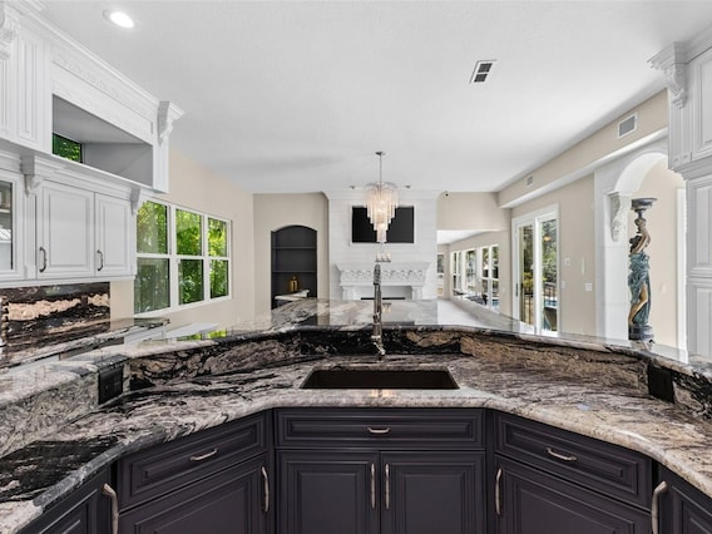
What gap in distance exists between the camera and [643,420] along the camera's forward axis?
4.16ft

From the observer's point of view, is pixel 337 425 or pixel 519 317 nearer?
pixel 337 425

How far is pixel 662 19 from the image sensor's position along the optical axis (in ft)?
7.32

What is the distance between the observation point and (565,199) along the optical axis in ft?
18.0

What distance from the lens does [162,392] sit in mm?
1605

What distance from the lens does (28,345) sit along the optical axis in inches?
101

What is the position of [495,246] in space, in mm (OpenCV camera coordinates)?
(2903, -429, 8282)

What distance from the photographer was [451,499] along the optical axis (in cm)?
151

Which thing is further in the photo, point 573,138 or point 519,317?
point 519,317

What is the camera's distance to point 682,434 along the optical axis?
1.17 metres

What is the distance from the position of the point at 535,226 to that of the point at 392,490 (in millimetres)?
5986

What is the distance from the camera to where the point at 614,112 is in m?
3.60

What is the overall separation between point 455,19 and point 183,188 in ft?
12.4

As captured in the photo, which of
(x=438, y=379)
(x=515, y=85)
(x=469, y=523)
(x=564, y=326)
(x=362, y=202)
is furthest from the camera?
(x=362, y=202)

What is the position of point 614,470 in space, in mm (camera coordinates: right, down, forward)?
(775, 609, 1189)

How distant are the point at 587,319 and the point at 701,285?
2.62m

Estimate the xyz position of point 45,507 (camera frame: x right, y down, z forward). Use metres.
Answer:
(-0.65, 0.50, 0.85)

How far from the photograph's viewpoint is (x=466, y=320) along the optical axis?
2618 mm

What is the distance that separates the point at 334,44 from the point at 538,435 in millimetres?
2367

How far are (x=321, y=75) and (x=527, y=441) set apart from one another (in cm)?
261

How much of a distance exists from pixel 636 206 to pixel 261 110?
3.04 meters

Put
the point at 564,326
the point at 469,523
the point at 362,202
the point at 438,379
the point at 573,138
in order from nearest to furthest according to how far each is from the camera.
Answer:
the point at 469,523
the point at 438,379
the point at 573,138
the point at 564,326
the point at 362,202

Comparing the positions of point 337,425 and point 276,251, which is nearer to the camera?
point 337,425
